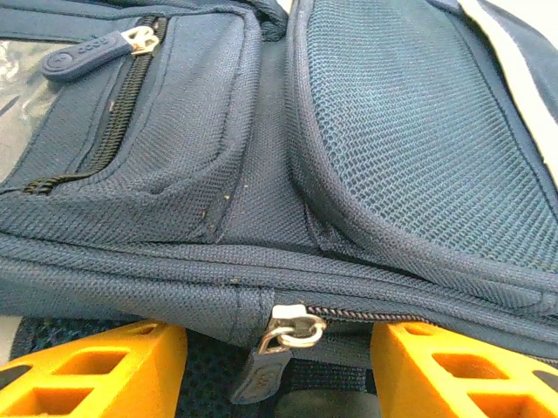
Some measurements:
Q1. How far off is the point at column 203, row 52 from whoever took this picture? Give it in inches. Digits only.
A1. 4.9

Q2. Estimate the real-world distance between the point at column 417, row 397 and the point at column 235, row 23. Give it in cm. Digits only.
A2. 14.2

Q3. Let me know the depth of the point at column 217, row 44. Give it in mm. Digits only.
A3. 128

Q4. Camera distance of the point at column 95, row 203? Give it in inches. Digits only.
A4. 3.0

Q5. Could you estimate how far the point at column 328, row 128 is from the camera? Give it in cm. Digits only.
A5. 9.7

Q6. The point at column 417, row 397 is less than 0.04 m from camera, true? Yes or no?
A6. no

